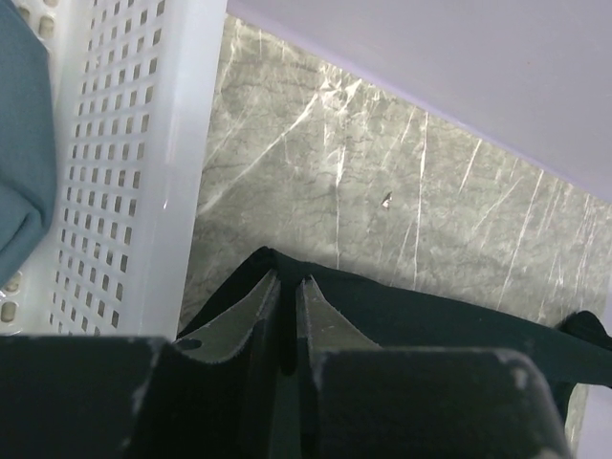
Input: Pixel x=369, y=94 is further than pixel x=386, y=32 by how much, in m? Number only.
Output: 0.058
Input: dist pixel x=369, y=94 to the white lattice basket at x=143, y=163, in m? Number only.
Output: 0.227
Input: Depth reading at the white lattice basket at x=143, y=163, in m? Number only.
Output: 0.131
